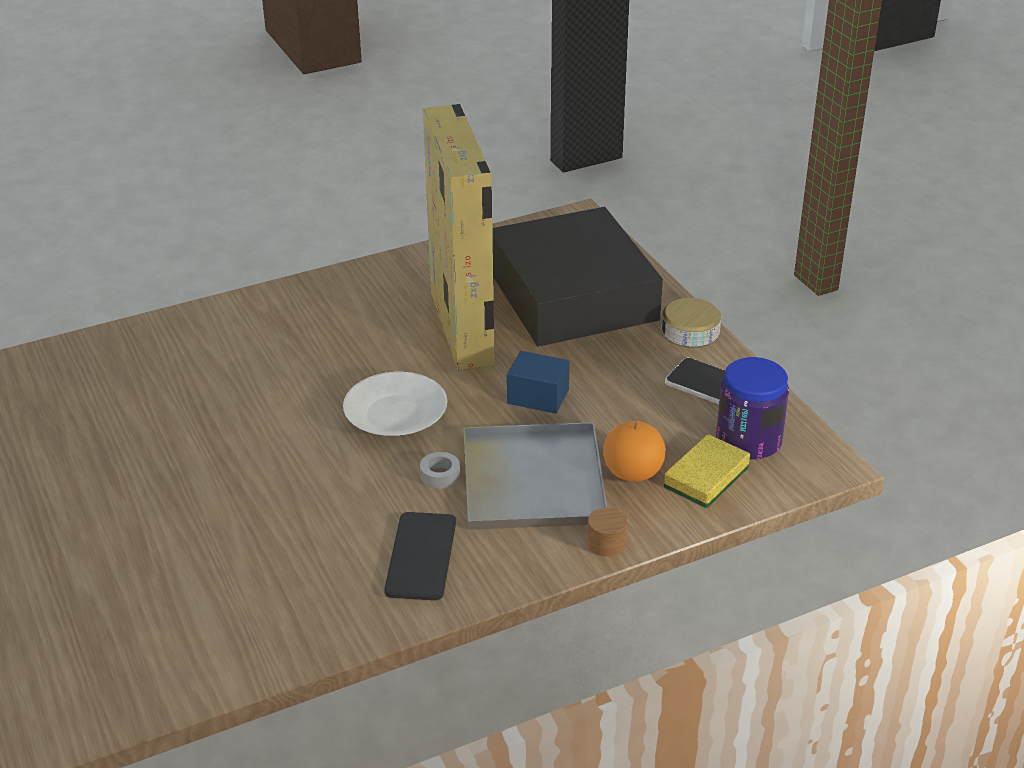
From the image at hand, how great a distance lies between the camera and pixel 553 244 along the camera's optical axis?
226.7cm

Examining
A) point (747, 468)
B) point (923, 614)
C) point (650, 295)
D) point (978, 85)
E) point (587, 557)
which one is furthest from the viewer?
point (978, 85)

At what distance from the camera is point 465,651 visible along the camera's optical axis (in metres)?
2.83

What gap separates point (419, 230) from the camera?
13.222 feet

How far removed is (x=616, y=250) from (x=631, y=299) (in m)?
0.10

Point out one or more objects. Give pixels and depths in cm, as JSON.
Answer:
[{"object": "cylinder", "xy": [607, 531], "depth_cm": 181.8}]

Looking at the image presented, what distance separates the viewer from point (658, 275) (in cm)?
219.8

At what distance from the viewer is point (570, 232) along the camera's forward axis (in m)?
2.29

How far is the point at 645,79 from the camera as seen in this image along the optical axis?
4.75 m

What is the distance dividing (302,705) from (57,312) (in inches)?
57.58

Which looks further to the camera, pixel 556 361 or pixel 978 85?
pixel 978 85

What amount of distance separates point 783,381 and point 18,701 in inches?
39.22

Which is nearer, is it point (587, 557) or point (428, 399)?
point (587, 557)

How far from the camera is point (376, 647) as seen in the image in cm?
172.2

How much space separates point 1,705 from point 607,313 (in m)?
0.99

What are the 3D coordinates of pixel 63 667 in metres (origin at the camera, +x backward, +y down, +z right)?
(-1.700, 0.319, -0.505)

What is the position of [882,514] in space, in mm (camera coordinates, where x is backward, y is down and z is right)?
(-3125, 270, 767)

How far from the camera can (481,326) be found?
210.5 centimetres
